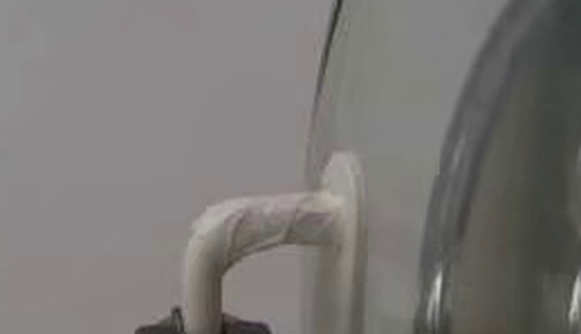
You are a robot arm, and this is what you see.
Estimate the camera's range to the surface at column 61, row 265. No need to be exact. 51 centimeters
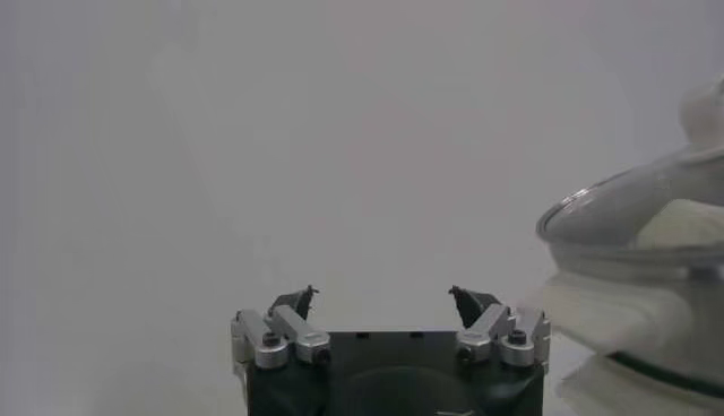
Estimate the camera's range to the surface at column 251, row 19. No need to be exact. 50 centimeters
